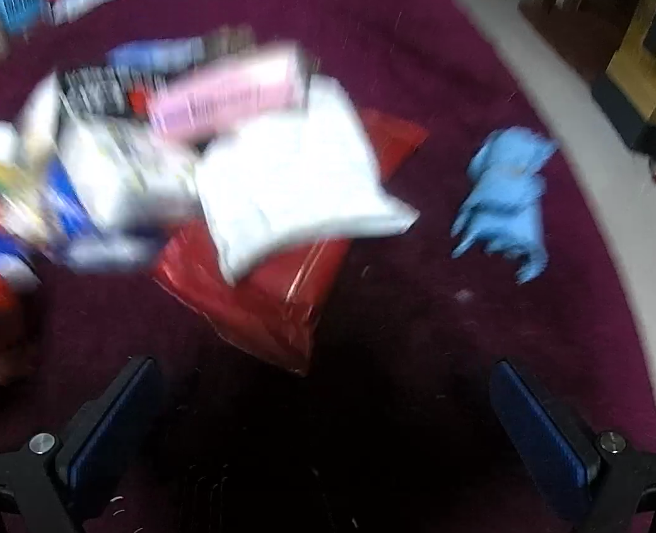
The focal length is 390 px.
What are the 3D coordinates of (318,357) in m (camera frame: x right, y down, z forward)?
(-0.004, 0.037, 0.156)

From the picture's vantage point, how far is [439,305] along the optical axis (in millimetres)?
169

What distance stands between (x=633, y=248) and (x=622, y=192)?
0.986 ft

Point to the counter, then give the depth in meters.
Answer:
(393, 29), 0.316 meters

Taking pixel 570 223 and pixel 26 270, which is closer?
pixel 26 270

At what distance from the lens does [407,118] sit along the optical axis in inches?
9.49

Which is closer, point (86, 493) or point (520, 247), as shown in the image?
point (86, 493)

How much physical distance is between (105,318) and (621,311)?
262 millimetres

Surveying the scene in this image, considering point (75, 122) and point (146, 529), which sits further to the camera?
point (75, 122)

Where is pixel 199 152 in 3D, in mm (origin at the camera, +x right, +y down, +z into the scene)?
(-62, -54, 173)

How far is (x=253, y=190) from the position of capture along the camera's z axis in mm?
156

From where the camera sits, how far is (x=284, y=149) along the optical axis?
167mm

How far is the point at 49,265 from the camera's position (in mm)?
173

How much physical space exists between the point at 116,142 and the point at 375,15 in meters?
0.314

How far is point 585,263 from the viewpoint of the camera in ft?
0.592

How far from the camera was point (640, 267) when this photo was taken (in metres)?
1.059

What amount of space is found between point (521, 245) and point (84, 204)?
0.194m

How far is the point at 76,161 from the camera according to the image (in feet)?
0.437
